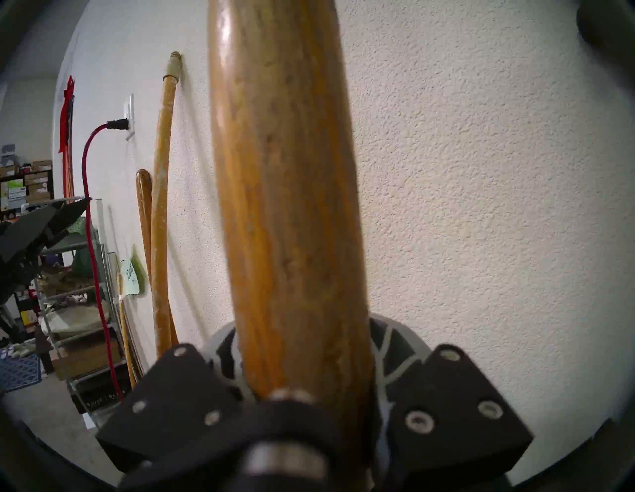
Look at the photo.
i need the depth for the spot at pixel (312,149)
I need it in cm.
6.0
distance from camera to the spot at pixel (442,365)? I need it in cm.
6.7
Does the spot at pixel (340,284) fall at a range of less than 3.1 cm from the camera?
No.
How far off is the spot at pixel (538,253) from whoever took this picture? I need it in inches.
7.3
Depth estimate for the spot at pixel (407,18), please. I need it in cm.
20.6
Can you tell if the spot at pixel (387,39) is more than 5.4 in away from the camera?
Yes.
